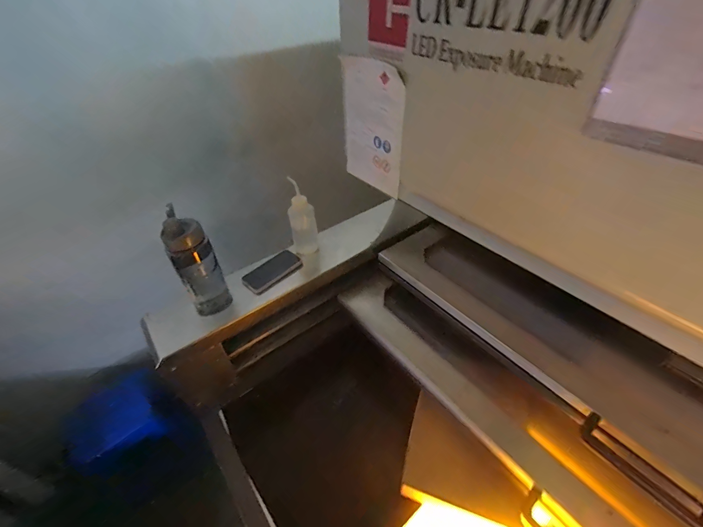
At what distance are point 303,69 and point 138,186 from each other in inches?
26.90

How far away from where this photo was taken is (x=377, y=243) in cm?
100.7

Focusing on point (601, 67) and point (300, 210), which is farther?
point (300, 210)

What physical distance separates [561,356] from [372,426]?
0.531 metres

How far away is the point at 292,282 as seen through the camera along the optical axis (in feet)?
2.971

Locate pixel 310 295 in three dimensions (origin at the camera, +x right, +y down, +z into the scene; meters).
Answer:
(-0.119, 0.092, 0.935)

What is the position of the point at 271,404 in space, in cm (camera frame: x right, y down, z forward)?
(-23.6, 41.5, 95.3)

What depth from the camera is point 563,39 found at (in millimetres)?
432

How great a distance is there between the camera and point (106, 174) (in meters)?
0.755

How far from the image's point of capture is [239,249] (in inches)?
56.87

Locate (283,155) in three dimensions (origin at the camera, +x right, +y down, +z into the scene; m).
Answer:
(-0.296, -0.465, 1.401)

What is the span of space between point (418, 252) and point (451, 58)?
53.3cm

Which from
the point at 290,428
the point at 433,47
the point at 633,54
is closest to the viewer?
the point at 633,54

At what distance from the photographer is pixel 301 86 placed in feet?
3.924

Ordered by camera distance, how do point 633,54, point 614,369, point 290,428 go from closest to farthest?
point 633,54, point 614,369, point 290,428

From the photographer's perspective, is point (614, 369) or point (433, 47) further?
point (614, 369)

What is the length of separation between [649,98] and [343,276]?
0.742m

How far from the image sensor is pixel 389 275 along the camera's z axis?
980 mm

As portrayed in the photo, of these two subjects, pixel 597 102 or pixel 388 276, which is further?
pixel 388 276

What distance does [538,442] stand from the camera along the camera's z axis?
78.8cm

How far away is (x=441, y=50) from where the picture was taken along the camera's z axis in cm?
57.9

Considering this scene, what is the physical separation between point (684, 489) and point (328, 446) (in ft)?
2.457

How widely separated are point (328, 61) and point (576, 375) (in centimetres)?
125.2
